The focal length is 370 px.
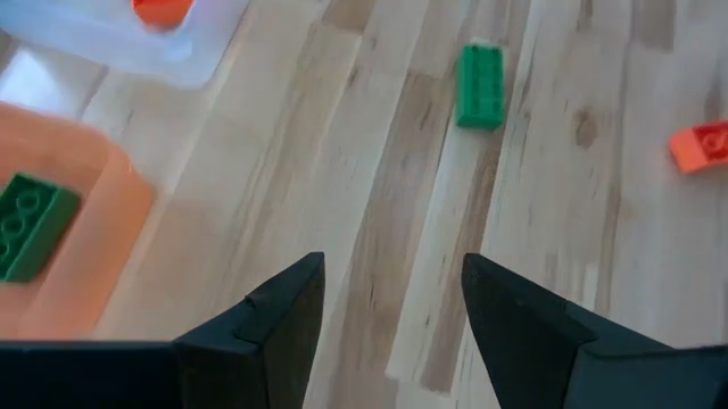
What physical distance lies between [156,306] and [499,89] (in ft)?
0.931

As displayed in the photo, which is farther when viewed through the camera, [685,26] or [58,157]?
[685,26]

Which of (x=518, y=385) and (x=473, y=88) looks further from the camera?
(x=473, y=88)

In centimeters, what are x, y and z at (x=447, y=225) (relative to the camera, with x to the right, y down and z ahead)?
(5.8, 1.3, 26.5)

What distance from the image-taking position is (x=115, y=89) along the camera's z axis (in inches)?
10.81

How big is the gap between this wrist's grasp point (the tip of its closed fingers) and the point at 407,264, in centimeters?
14.8

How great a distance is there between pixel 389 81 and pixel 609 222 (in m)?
0.199

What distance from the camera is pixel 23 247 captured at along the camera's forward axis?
0.224 meters

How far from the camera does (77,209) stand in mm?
249

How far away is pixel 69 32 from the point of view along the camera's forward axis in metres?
0.282

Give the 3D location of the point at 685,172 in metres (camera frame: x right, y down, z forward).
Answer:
(0.245, -0.028, 0.280)

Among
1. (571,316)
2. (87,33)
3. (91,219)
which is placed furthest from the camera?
(87,33)

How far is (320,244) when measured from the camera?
0.255 meters

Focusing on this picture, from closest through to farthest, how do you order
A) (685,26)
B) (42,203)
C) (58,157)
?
(42,203) → (58,157) → (685,26)

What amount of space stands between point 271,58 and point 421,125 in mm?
130

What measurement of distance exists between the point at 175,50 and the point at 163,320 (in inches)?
7.97

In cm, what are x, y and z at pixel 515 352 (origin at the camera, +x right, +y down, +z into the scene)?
(3.1, 3.1, 7.7)

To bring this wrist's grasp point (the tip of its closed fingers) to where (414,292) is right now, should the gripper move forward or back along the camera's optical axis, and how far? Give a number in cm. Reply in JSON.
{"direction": "forward", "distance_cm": 14.1}

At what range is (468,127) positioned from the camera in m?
0.285

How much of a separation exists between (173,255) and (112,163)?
75mm

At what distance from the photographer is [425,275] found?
10.01 inches

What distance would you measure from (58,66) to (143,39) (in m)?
0.065

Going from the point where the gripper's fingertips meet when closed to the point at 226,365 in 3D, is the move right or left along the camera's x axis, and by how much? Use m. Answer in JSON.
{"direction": "left", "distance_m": 0.027}

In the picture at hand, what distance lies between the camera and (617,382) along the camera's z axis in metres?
0.052

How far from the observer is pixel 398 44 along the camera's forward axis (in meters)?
0.302

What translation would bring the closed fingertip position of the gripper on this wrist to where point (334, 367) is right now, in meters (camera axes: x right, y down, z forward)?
(-0.030, 0.083, 0.125)

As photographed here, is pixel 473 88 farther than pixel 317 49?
No
